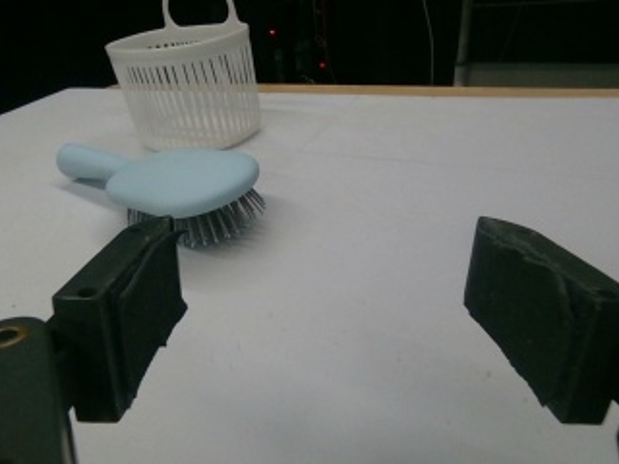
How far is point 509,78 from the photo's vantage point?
1508mm

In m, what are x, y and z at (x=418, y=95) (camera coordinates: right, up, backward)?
(0.113, 0.142, -0.442)

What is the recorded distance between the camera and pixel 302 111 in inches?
17.33

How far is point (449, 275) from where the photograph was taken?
0.703 ft

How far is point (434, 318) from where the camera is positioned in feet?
0.633

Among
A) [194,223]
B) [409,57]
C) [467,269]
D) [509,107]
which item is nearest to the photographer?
[467,269]

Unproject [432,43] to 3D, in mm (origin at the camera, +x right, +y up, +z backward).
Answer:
(439, 678, -1526)

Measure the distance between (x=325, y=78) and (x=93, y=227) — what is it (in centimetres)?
178.1

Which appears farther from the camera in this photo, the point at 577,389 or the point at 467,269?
the point at 467,269

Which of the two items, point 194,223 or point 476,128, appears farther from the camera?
point 476,128

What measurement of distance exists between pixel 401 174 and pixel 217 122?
0.165 metres

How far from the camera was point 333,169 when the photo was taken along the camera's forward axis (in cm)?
32.2

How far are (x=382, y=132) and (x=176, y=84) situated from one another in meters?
0.177

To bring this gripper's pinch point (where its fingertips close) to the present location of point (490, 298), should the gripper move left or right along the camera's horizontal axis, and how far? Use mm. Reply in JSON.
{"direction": "right", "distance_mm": 35}

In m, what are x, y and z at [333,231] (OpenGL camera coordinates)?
(0.014, 0.001, -0.255)

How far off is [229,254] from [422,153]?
0.566 ft

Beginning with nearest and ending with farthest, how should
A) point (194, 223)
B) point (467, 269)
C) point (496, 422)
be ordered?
point (496, 422)
point (467, 269)
point (194, 223)

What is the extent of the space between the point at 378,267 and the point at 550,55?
1.538 meters

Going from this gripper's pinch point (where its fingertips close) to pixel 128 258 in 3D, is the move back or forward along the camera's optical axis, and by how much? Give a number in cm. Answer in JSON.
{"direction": "back", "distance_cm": 3.5}

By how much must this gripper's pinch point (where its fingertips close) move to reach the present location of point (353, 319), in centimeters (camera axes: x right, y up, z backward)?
(1.7, -3.4, -8.4)

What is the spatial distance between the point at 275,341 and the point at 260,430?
42 mm

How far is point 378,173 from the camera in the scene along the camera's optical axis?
0.308m

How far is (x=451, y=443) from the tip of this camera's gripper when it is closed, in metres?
0.087

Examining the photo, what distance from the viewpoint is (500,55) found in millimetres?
1483

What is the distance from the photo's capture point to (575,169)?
27.8cm

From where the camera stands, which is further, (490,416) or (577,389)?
(490,416)

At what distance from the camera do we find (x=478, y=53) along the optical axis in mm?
1500
